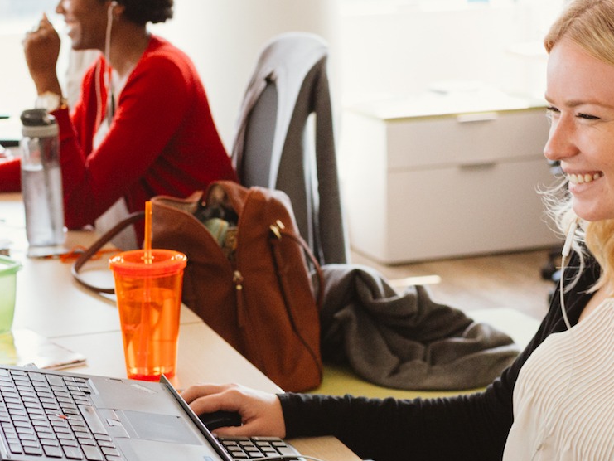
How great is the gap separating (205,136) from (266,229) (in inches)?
32.3

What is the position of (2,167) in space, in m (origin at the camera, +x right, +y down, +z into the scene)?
(-0.67, -0.14, 2.93)

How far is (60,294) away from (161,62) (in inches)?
33.1

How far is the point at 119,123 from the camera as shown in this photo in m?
2.73

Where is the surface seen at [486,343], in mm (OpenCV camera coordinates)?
(296, 186, 2275)

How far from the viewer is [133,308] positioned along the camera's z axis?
5.42ft

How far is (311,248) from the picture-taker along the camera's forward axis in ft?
9.35

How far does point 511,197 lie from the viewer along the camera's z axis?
16.9 feet

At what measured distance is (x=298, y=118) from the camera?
2.76m

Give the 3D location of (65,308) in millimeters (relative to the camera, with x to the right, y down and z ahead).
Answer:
(-362, 116, 2021)

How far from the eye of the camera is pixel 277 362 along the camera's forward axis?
2.09 metres

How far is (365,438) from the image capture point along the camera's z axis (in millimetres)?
1532

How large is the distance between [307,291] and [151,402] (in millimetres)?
791

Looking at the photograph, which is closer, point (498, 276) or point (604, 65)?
point (604, 65)

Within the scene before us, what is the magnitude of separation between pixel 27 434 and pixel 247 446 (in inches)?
13.9

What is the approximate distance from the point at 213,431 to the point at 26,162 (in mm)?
1005

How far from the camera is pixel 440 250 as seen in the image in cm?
505

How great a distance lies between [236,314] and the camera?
81.9 inches

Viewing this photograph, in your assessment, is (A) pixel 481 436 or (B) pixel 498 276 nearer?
(A) pixel 481 436

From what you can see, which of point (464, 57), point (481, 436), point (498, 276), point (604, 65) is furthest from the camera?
point (464, 57)

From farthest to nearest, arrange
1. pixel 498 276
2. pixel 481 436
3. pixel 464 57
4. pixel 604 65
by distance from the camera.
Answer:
pixel 464 57, pixel 498 276, pixel 481 436, pixel 604 65

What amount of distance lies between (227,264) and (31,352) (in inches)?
15.3
